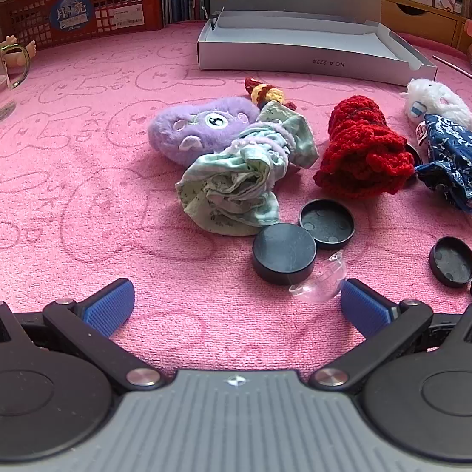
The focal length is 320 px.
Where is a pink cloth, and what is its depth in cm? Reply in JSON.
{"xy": [55, 203], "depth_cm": 19.7}
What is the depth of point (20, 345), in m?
0.060
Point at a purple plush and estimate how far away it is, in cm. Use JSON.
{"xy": [185, 133], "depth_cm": 19.4}
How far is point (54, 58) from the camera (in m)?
0.453
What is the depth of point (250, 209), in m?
0.177
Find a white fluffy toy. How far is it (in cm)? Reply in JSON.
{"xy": [426, 97], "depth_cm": 23.8}
